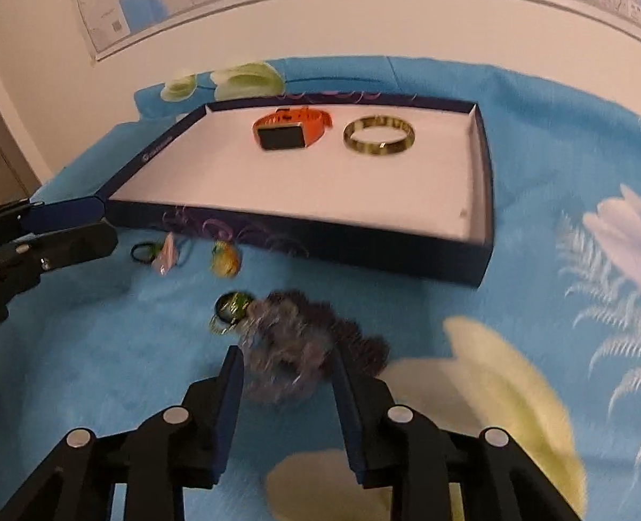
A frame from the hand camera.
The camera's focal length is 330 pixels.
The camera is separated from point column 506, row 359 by 127 millimeters.
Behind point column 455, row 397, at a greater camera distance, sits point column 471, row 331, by 20 millimeters.
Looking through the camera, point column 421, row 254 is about 152 millimeters away.
